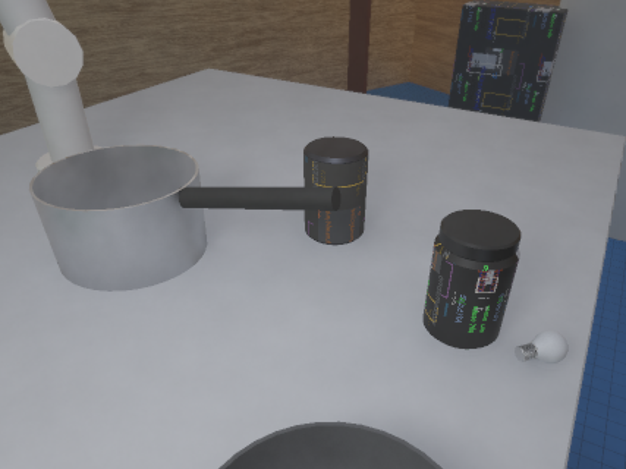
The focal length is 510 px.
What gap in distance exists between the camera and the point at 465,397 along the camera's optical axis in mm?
408

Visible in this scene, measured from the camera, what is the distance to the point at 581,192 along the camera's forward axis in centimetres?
73.5

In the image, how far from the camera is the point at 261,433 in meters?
0.381

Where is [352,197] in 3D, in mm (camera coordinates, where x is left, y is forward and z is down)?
(-45, 582, -42)

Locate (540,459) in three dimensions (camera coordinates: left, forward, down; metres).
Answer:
(-0.166, 0.358, 0.164)

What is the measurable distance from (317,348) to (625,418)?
147.0 centimetres

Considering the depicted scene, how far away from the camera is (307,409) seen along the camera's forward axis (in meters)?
0.400

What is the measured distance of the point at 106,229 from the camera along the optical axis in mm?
498

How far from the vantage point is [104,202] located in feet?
2.125

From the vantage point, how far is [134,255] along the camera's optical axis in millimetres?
520

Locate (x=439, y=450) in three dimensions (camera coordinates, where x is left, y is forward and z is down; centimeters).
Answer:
(-9.3, 36.5, 16.0)

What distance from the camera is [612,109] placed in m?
2.172

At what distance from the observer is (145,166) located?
25.31 inches
